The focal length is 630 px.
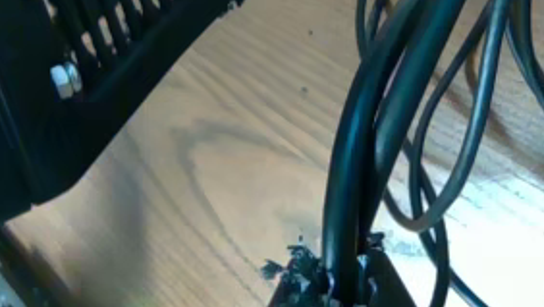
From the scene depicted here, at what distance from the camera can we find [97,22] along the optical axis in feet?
0.45

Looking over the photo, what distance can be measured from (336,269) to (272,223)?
27.2 cm

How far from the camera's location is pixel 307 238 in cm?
34.4

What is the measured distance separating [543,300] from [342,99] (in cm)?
13.4

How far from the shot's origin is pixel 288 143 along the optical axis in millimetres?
352

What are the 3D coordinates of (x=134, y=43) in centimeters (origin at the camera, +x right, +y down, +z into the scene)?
(-3.1, -2.5, 14.2)

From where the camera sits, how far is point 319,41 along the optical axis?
1.098 feet

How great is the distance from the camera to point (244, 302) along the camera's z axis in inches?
14.90

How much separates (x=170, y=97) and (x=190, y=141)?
34 mm

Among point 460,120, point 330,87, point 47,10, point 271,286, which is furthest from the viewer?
point 271,286

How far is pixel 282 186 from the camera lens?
0.35 m

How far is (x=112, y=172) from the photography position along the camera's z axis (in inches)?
18.16

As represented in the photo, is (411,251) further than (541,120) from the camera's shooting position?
Yes

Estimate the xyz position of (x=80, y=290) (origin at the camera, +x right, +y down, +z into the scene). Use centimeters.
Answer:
(-14.0, 9.9, 49.1)

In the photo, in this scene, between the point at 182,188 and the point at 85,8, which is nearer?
the point at 85,8

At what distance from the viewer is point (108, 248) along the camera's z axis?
466 millimetres

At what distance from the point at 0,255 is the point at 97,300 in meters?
0.12

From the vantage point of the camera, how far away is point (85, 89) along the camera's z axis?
13.4cm

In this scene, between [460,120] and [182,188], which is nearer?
[460,120]

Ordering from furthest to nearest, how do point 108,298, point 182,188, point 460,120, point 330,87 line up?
point 108,298
point 182,188
point 330,87
point 460,120

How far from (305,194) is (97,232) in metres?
0.20

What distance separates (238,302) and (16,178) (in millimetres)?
271

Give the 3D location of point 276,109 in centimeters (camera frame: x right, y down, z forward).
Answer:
(0.3, -2.6, 35.7)
